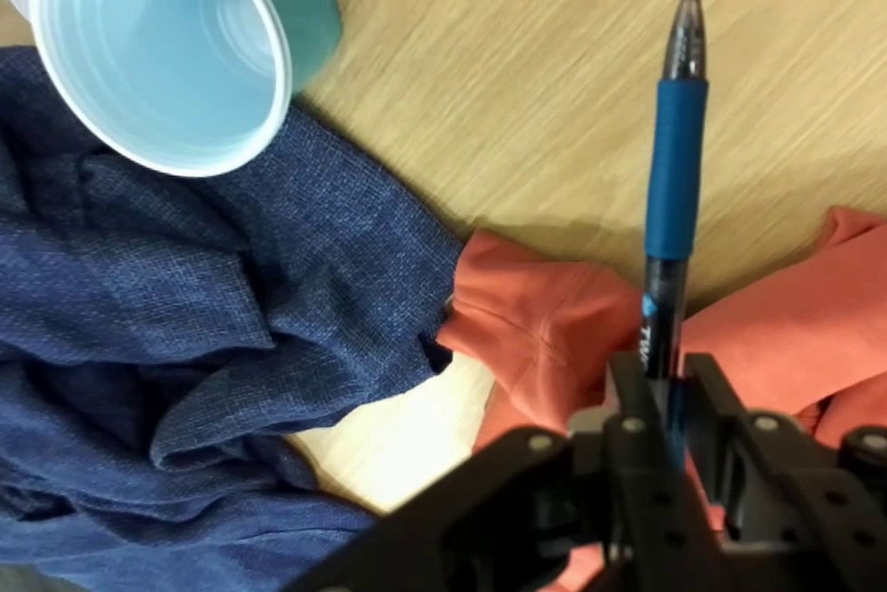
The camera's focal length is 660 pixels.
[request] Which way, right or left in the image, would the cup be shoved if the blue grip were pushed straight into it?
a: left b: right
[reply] a
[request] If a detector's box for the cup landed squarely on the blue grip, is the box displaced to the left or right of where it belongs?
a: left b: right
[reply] b
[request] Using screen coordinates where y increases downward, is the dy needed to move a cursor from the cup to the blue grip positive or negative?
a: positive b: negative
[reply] a
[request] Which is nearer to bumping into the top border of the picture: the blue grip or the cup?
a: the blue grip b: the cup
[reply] b
